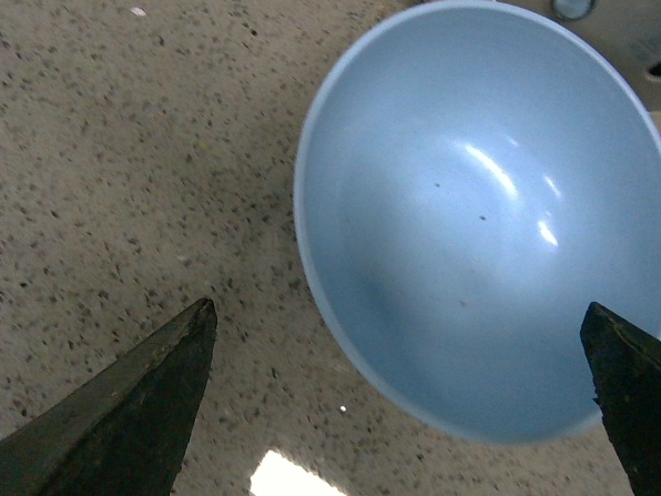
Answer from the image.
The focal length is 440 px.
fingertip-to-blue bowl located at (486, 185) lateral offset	2 in right
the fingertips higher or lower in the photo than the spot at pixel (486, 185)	lower
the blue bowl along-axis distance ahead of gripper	4 in
